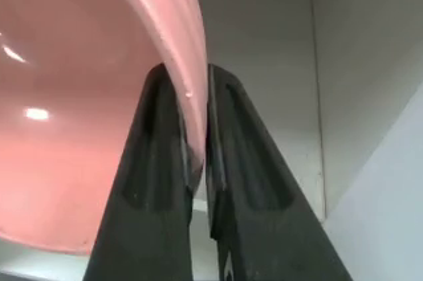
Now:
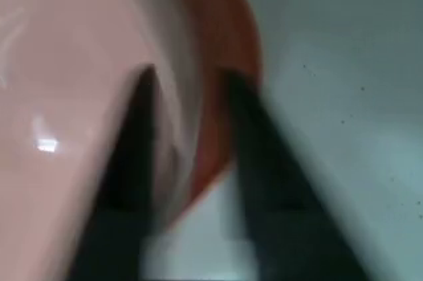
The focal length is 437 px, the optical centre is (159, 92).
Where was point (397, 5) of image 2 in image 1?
[239, 80]
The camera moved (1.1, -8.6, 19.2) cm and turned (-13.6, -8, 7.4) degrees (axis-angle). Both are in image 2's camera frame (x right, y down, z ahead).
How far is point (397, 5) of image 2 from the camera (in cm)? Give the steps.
Match in image 1: (239, 80)
Lens distortion: small
Without the rotation = (239, 80) rotated by (13.6, 8, -7.4) degrees = (299, -44)
Disparity in x = 299 - 397 = -98 px
Pixels from centre = 299 - 159 = 140 px
Depth = (focal length * move right - pixels from centre * move ahead) / disparity = (437 * 1.1 - 140 * 19.2) / (-98) = (480.7 - 2688) / (-98) = -2207.3 / (-98) = 22.5 cm
